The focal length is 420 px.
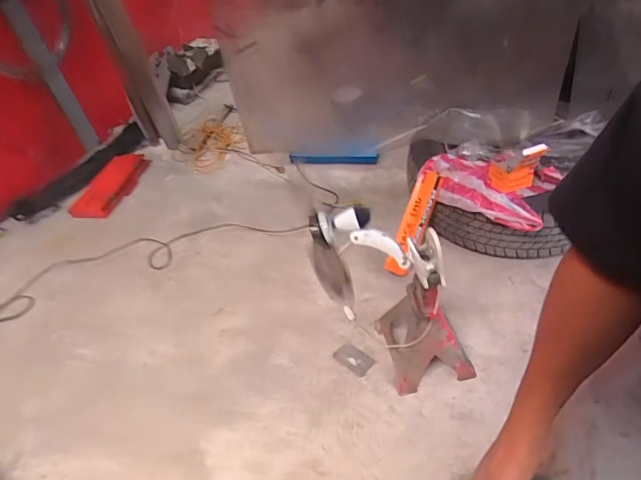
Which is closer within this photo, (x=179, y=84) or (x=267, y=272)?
(x=267, y=272)

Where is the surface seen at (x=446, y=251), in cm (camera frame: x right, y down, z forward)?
(45.9, 4.3, 153.6)

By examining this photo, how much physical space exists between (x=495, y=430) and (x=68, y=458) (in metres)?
1.144

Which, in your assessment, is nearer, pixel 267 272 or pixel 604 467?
pixel 604 467

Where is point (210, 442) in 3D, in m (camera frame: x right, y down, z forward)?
(-0.298, 0.552, 1.144)

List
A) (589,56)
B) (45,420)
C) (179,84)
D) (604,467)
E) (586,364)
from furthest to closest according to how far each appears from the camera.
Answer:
(179,84)
(589,56)
(45,420)
(604,467)
(586,364)

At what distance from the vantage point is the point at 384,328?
1.279 m

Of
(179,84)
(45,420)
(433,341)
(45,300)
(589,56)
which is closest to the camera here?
(433,341)

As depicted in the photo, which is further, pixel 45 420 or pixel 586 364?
pixel 45 420

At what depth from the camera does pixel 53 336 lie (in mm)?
1468

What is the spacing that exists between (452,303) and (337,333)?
0.386m

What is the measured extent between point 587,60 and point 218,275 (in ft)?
4.908

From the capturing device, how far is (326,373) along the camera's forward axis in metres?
1.259

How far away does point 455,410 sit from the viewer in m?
1.107

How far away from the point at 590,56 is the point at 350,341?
123.9 cm

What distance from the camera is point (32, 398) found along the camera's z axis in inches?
51.52

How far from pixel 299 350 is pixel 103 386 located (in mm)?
617

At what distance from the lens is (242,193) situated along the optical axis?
1972mm

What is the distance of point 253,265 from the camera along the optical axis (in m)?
1.594

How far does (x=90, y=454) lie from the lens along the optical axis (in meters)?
1.167

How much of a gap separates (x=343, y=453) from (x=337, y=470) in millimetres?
44

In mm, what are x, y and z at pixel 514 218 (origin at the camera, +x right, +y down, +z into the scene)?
(586, -64, 1272)

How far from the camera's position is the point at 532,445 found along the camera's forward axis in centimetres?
45.7
